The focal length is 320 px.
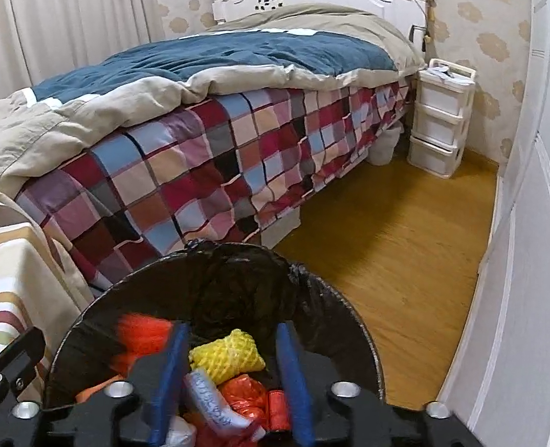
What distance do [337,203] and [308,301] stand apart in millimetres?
1094

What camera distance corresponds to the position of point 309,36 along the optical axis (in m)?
1.203

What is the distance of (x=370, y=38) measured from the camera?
3.910 ft

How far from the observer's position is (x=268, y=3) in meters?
1.823

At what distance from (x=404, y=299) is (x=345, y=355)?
0.801 m

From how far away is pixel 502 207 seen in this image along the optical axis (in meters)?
1.233

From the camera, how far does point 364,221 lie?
1.241 metres

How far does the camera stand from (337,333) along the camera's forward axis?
25.2 cm

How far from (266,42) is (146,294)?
3.299 feet

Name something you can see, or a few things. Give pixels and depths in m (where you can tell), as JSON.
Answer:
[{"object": "wooden floor", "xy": [387, 255], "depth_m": 1.094}, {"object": "black bag", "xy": [233, 275], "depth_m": 0.311}, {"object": "yellow foam net", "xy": [228, 352]}]

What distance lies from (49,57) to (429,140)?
224.4 centimetres

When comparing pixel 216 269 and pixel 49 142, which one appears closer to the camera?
pixel 216 269

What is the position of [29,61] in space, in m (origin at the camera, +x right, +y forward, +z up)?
(-1.382, 1.256, 1.019)

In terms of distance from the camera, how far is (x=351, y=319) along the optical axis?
0.242 metres

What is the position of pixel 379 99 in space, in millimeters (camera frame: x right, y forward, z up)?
(432, 1159, 501)

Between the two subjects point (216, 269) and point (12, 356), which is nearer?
point (12, 356)

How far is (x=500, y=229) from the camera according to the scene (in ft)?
2.951

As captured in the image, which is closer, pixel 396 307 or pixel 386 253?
pixel 396 307
